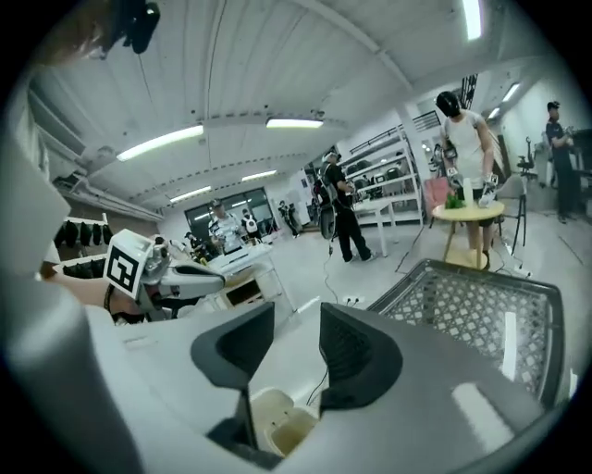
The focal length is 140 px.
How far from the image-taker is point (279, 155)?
392.5 cm

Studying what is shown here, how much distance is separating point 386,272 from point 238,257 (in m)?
1.705

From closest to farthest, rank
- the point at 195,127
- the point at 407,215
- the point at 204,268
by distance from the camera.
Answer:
1. the point at 204,268
2. the point at 195,127
3. the point at 407,215

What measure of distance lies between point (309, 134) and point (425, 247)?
3.580m

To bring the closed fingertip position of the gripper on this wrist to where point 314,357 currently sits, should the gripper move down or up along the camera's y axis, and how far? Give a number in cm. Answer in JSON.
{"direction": "down", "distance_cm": 89.8}

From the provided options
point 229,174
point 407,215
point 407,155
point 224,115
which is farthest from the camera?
point 229,174

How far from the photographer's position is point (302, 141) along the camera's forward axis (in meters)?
3.448

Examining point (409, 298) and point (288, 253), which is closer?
point (409, 298)

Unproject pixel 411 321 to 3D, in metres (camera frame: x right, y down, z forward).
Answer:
(0.341, 0.268, 0.317)

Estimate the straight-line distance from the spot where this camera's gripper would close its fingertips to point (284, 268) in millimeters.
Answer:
2765

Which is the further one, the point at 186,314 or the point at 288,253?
the point at 288,253

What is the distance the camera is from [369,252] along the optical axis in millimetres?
1904

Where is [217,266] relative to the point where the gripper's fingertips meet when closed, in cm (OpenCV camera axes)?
(-80.7, 26.0, 113.7)

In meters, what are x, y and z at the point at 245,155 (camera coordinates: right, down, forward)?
(-1.424, -2.055, 3.221)

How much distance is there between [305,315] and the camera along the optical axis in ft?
4.470

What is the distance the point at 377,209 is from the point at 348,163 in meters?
2.305

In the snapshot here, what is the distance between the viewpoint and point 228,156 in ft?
9.539

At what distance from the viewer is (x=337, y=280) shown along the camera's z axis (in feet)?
5.862

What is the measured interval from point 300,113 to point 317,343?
139.15 inches

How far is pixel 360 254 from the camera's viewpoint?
1939 millimetres

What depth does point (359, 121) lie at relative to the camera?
281.7 cm

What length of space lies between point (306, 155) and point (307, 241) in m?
2.927

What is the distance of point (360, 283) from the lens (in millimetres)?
1534

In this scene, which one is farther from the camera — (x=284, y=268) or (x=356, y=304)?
(x=284, y=268)

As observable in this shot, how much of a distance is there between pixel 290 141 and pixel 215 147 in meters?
1.894

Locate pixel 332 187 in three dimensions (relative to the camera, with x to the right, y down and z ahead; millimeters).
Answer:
(421, -611, 1729)

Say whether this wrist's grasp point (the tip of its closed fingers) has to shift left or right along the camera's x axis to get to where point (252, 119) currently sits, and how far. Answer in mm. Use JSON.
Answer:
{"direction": "left", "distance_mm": 773}
